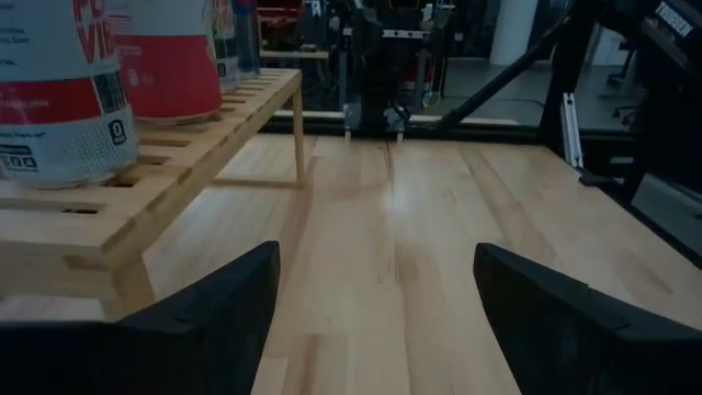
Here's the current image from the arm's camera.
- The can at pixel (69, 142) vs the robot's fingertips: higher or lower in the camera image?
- In the camera image, the can at pixel (69, 142) appears higher than the robot's fingertips.
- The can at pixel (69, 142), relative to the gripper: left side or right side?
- Left, no doubt.
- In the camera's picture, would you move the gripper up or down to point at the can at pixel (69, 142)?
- Up, as the camera sees it.
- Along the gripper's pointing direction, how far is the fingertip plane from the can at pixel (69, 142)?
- 5.5cm ahead.
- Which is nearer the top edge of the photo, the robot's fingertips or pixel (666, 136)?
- Pixel (666, 136) is nearer the top of the photo than the robot's fingertips.
